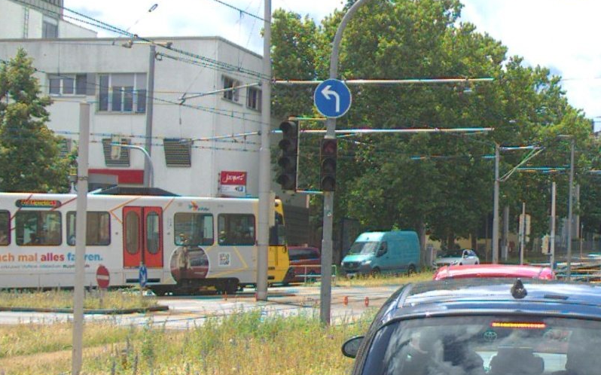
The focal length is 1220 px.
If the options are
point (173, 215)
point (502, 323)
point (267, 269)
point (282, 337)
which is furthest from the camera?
point (173, 215)

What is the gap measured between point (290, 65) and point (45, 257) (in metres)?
35.5

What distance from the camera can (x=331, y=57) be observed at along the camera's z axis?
252 ft

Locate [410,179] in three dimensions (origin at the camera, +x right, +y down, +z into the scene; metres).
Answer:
(6.45, -0.47, 71.14)

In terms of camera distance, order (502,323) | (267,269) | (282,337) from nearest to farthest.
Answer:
(502,323) < (282,337) < (267,269)

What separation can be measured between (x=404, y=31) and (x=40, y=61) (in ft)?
71.5

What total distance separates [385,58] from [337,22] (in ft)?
28.2

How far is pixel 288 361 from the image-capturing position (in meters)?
13.3

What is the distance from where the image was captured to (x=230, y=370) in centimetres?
1246

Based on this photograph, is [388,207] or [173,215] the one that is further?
[388,207]

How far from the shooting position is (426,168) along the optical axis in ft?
231

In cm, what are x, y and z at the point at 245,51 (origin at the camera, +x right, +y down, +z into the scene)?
(-316, -765, 7365)

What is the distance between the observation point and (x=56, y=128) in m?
73.4

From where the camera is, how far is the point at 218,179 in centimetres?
7010

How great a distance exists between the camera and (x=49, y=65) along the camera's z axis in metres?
73.8

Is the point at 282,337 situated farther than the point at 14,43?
No

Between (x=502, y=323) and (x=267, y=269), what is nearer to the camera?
(x=502, y=323)

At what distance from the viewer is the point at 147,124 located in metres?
71.5

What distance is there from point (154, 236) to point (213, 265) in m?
2.50

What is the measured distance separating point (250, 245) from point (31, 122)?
78.0 feet

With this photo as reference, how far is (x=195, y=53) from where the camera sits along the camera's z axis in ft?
232

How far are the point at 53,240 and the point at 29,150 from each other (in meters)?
19.1

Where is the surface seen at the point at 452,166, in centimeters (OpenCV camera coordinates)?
(929, -128, 7437)
